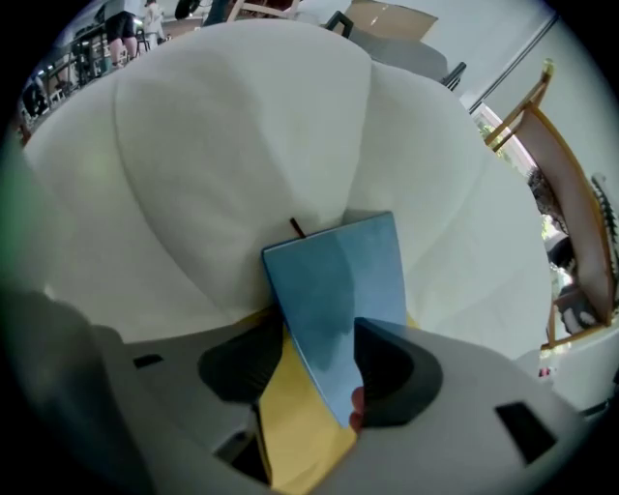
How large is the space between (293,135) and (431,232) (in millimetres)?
203

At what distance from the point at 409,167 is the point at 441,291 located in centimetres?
19.9

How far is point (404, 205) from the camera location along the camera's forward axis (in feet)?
0.500

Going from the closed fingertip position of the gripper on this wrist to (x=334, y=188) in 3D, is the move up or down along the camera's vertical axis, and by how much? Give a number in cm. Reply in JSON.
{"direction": "up", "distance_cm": 10.2}

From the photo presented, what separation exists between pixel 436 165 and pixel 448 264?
0.479 ft

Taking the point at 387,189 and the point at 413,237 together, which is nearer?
the point at 387,189

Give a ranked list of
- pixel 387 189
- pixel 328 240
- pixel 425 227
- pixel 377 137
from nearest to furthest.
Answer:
pixel 328 240
pixel 377 137
pixel 387 189
pixel 425 227

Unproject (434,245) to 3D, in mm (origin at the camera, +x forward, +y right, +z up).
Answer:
(180, 177, 5)

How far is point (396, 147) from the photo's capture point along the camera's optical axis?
0.125 m

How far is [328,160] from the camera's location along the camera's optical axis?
100 millimetres

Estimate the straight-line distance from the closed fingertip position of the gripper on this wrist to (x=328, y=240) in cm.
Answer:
6.1

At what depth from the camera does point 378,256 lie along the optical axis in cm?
13.2

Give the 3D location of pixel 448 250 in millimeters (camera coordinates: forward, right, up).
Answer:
(176, 202, -4)

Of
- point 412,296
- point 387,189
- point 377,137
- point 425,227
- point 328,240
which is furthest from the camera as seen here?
point 412,296

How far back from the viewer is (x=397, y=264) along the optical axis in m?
0.151

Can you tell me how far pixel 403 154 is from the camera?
0.127 m

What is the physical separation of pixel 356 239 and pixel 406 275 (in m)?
0.143

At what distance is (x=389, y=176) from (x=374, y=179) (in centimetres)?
1.8

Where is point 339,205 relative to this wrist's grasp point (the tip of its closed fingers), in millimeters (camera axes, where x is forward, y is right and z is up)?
(18, 29, 91)

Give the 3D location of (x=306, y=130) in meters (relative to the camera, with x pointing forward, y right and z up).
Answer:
(0.082, -0.006, 0.078)

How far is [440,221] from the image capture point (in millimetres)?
164

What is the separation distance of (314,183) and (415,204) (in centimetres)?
13.1

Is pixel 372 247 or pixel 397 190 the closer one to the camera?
pixel 372 247

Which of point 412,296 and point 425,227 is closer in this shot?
point 425,227

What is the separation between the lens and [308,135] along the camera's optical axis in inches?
3.31

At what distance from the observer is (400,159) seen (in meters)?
0.130
